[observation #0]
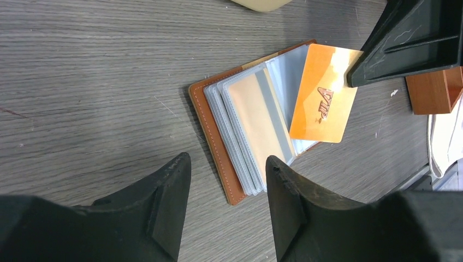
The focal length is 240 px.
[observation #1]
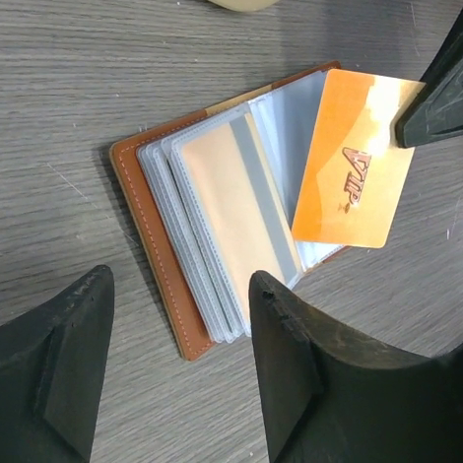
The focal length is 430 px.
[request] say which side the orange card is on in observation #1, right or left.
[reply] right
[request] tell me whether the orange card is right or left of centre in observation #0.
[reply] right
